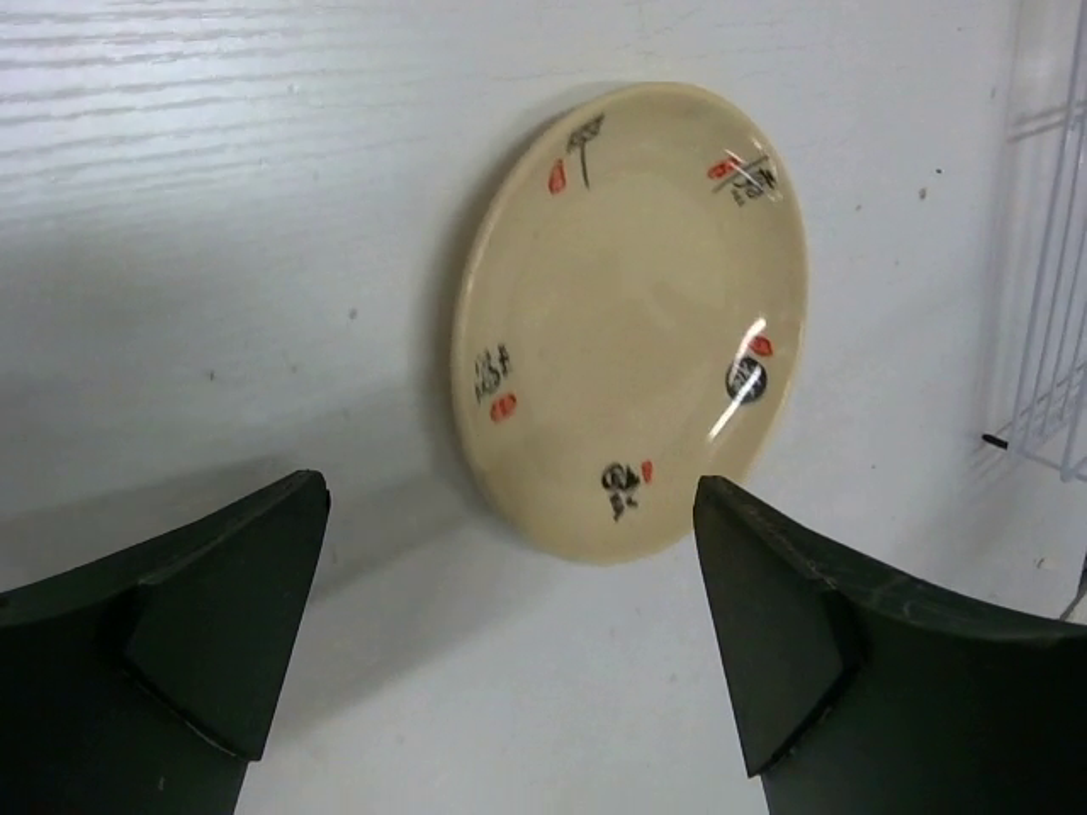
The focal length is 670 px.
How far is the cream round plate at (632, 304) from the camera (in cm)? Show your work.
True span ≈ 14.8 cm
Edges: (562, 555), (696, 89)
Span in pixels = √((696 − 562)² + (555 − 89)²) = 485 px
Depth = focal length × true span ÷ span in pixels = 670 × 14.8 ÷ 485 = 20.4 cm
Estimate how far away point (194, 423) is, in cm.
15.4
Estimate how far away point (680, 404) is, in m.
0.250
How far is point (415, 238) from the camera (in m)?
0.174
